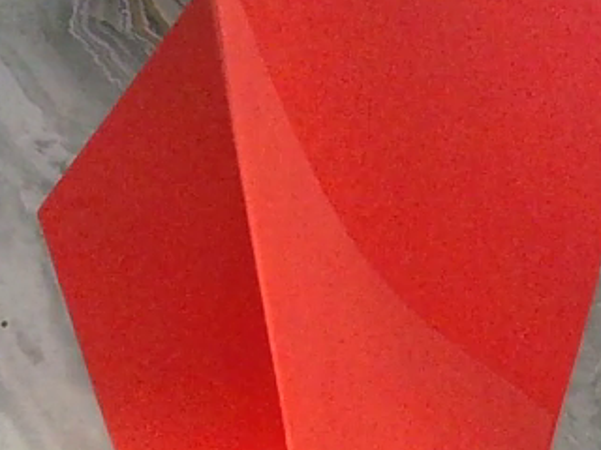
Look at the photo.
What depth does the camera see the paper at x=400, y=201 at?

In this image, the depth of the paper at x=400, y=201 is roughly 130 mm.

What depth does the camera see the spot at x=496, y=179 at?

In this image, the depth of the spot at x=496, y=179 is roughly 137 mm.

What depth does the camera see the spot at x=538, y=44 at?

In this image, the depth of the spot at x=538, y=44 is roughly 148 mm.

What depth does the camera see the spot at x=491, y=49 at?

In this image, the depth of the spot at x=491, y=49 is roughly 141 mm.

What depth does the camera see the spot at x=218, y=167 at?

In this image, the depth of the spot at x=218, y=167 is roughly 131 mm.

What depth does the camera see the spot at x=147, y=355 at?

In this image, the depth of the spot at x=147, y=355 is roughly 120 mm.

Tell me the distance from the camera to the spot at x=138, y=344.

In this image, the depth of the spot at x=138, y=344 is roughly 121 mm.

